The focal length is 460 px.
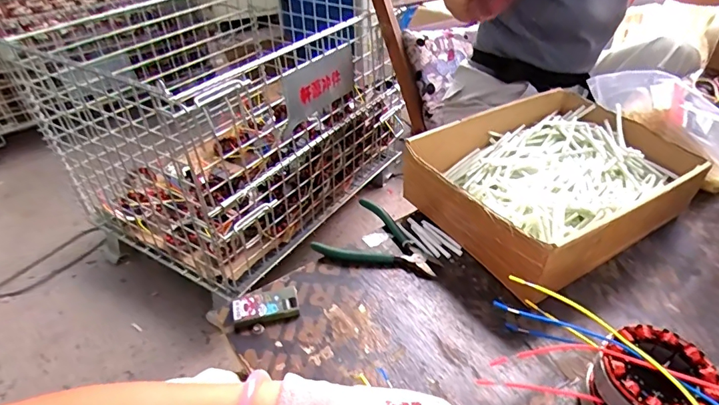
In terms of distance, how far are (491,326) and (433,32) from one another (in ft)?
2.940

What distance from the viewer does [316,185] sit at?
4.080 feet

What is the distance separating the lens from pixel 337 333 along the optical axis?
46.3 centimetres

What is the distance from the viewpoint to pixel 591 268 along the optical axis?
51.7cm

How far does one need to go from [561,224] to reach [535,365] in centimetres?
16.8

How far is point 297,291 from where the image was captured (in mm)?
501

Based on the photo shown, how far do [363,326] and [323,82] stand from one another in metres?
0.744

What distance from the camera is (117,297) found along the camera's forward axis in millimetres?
1268

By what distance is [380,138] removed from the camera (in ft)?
4.630

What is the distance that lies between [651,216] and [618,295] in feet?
0.363

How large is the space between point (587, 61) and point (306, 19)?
87.8 centimetres

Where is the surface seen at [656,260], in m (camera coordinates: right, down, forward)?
(0.364, 0.071, 0.544)

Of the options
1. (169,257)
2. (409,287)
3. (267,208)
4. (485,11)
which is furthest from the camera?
(169,257)

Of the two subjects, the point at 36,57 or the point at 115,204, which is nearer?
the point at 36,57

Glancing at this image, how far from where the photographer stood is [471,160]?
0.635 metres

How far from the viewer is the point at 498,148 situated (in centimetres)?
64.5

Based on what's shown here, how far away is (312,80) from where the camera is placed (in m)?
1.051

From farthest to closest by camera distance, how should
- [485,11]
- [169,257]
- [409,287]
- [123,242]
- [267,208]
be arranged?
[123,242] > [169,257] > [267,208] > [485,11] > [409,287]

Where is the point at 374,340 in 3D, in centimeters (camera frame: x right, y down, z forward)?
(1.6, 13.9, 45.7)

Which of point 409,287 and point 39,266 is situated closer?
point 409,287

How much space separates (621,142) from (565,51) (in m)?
0.376

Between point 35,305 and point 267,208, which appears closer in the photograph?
point 267,208

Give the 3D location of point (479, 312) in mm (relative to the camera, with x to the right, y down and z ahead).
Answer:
(128, 117, 479)
